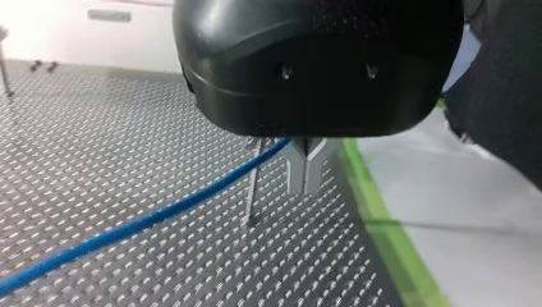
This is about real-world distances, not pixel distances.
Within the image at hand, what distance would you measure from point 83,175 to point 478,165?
2.159 ft

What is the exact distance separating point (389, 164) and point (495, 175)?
208mm

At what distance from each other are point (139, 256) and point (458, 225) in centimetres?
41.5

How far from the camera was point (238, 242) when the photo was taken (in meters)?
0.445

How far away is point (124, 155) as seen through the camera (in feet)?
1.812

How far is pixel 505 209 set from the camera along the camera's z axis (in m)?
0.595

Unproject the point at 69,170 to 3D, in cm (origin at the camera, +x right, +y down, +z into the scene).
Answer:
(-26.7, 0.7, 50.6)

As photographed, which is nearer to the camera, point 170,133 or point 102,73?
point 170,133

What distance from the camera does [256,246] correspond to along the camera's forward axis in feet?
1.449

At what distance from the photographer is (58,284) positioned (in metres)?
0.364

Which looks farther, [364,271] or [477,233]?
[477,233]

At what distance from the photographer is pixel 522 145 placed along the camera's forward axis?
0.734 metres

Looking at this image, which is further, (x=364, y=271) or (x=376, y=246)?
(x=376, y=246)

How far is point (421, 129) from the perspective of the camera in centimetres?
79.9

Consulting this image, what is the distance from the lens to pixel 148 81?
77.3cm

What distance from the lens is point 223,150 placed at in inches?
23.65

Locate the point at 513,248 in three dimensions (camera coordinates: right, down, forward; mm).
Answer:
(313, 109, 513)

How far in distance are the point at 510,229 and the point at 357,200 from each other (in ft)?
0.729

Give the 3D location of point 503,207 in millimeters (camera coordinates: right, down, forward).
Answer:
(350, 65, 600)

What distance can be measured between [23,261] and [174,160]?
23.0 cm

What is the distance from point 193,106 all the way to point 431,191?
0.432 metres

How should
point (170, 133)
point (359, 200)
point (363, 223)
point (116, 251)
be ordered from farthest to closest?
1. point (170, 133)
2. point (359, 200)
3. point (363, 223)
4. point (116, 251)

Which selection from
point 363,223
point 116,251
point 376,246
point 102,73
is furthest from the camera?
point 102,73
